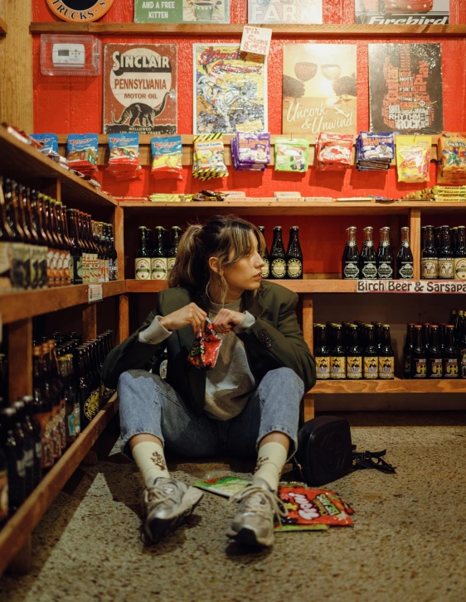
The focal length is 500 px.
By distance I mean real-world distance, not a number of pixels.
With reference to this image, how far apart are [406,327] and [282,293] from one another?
54.9 inches

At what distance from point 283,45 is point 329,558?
2.93 m

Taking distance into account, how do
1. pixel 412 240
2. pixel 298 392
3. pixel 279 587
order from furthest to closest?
pixel 412 240 → pixel 298 392 → pixel 279 587

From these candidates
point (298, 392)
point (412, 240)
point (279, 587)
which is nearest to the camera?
point (279, 587)

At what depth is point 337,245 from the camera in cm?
322

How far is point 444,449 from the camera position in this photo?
242cm

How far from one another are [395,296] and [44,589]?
258 centimetres

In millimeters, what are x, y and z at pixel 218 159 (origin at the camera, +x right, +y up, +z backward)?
(-88, 861, -3051)

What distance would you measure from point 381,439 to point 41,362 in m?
1.75

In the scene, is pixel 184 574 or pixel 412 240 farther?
pixel 412 240

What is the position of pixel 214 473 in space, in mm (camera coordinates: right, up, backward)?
(-78, -717, -2088)

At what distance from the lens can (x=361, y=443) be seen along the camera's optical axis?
2.52m

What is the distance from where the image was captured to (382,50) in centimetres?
317

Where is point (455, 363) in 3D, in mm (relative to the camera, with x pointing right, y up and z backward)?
(1238, -350, -2793)

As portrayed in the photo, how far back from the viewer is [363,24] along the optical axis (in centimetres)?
315

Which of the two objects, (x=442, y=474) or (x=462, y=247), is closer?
(x=442, y=474)

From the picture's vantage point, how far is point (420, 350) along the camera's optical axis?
113 inches

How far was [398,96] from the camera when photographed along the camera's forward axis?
3170 millimetres

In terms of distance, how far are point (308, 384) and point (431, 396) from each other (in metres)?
1.59

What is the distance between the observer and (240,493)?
1494mm

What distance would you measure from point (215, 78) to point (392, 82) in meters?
1.12

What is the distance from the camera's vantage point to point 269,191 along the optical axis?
319 centimetres

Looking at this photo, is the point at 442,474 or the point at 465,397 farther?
the point at 465,397
